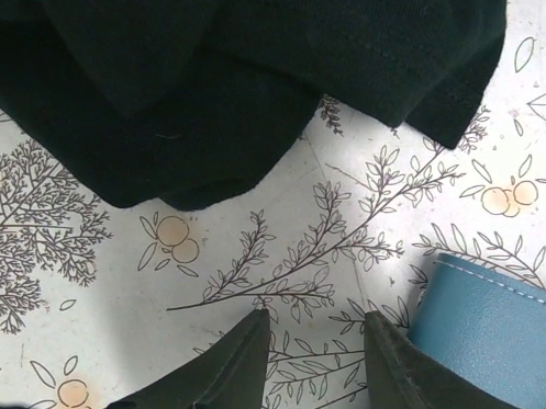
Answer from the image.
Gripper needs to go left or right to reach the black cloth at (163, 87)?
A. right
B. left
B
